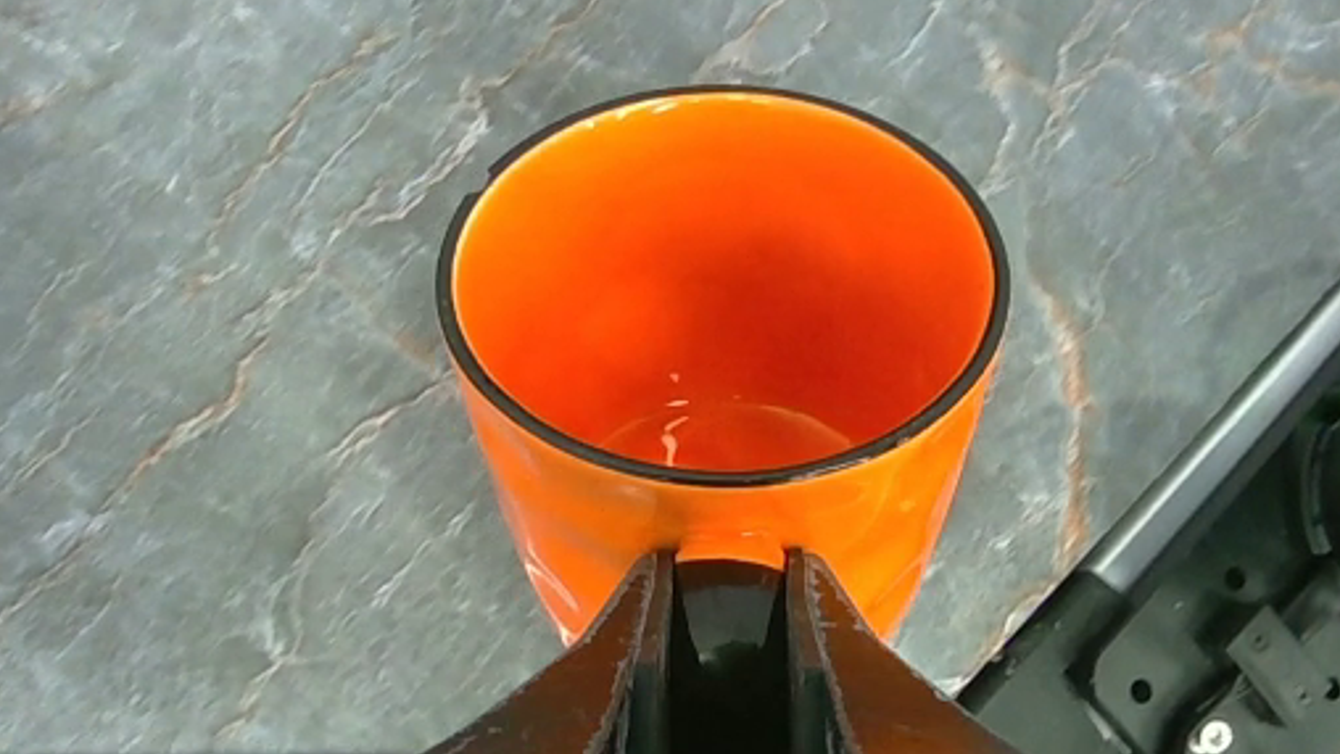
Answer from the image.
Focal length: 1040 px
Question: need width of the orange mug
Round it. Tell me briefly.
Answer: The real-world width of the orange mug is close to 0.08 metres.

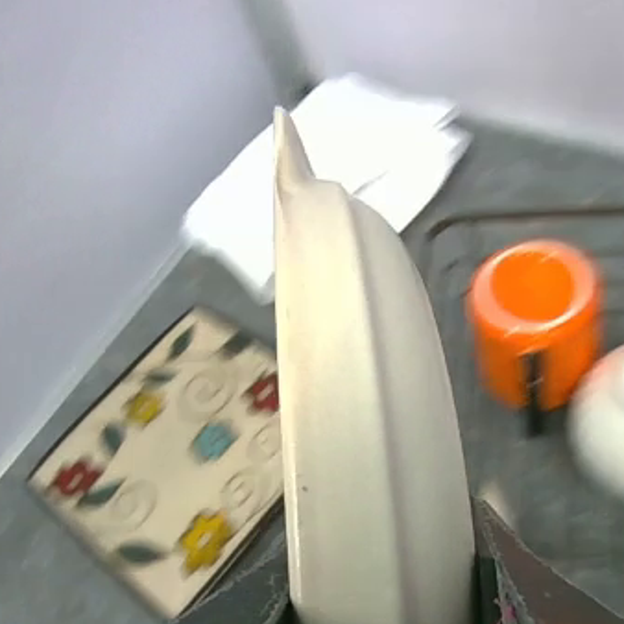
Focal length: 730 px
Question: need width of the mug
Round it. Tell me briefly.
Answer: The real-world width of the mug is close to 0.08 metres.

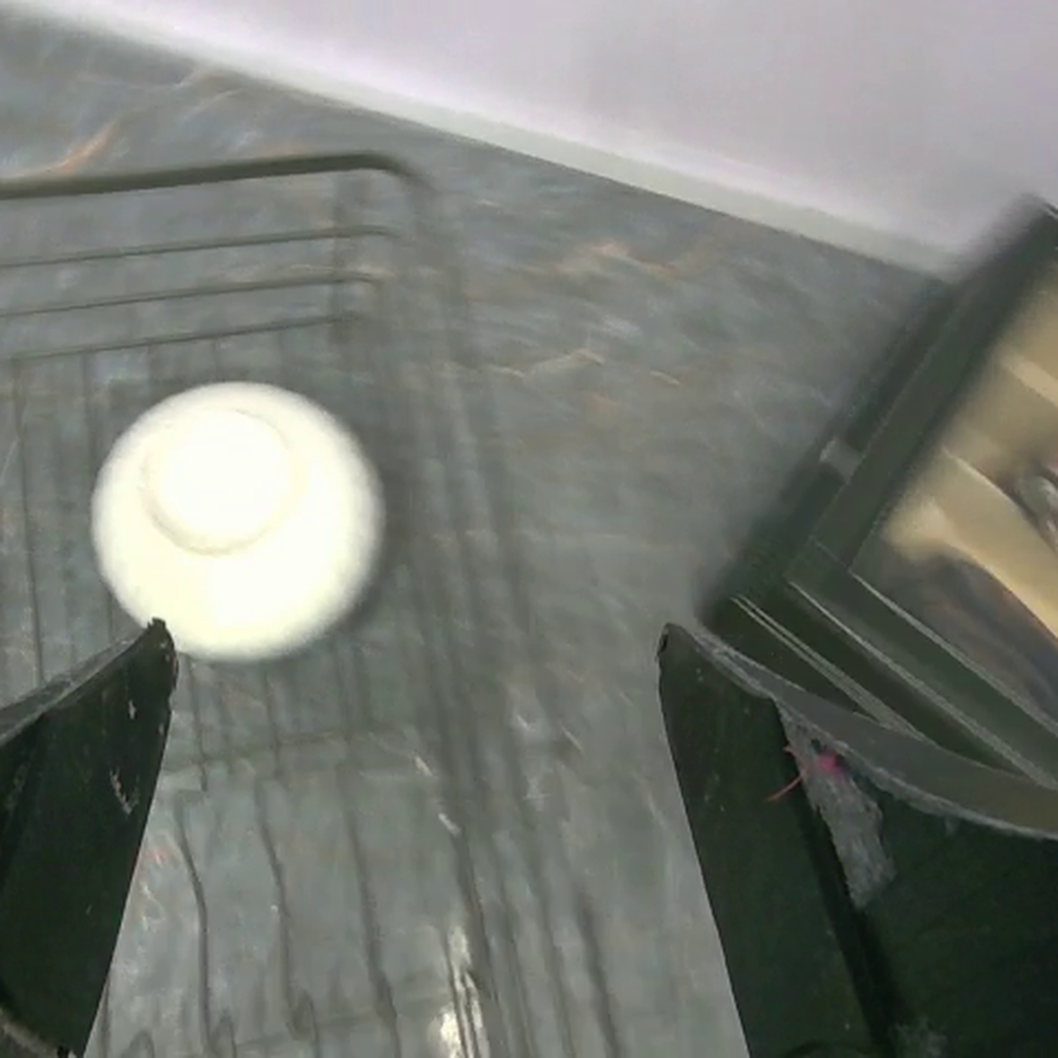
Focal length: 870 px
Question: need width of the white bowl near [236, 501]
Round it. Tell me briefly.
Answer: The real-world width of the white bowl near [236, 501] is close to 0.11 metres.

